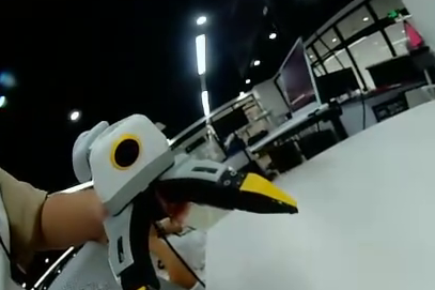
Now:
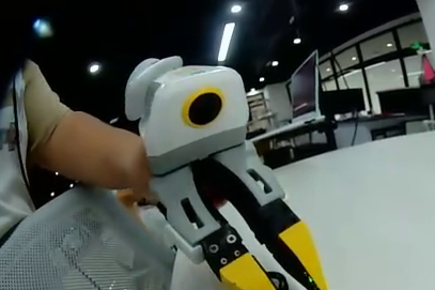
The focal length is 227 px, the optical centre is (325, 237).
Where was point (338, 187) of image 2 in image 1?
[371, 185]
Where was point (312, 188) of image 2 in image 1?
[341, 191]
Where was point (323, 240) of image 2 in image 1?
[381, 265]
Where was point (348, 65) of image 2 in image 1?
[331, 48]
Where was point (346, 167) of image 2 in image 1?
[369, 157]
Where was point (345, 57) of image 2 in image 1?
[326, 40]
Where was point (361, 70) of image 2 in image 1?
[345, 49]
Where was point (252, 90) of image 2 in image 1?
[241, 94]
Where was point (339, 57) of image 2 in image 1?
[319, 42]
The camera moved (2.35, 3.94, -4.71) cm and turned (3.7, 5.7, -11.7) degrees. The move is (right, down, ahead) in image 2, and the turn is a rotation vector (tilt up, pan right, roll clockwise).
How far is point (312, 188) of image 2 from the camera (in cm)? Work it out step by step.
Match in image 1: (341, 191)
Lens distortion: small
Corrected for the turn = (341, 191) rotated by (-3.7, -5.7, 11.7) degrees = (326, 208)
Disparity in y = 208 - 188 = 20 px
Pixels from centre = 208 - 237 = -29 px
Depth = (focal length * move down - pixels from centre * move ahead) / disparity = (227 * 3.94 - (-29) * (-4.71)) / 20 = (894.38 - 136.59) / 20 = 757.79 / 20 = 37.9 cm
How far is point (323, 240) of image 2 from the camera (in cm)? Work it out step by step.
Match in image 1: (381, 265)
Lens distortion: small
Corrected for the turn = (381, 265) rotated by (-3.7, -5.7, 11.7) degrees = (350, 288)
Disparity in y = 288 - 240 = 48 px
Pixels from centre = 288 - 237 = 51 px
Depth = (focal length * move down - pixels from centre * move ahead) / disparity = (227 * 3.94 - 51 * (-4.71)) / 48 = (894.38 - (-240.21)) / 48 = 1134.59 / 48 = 23.6 cm
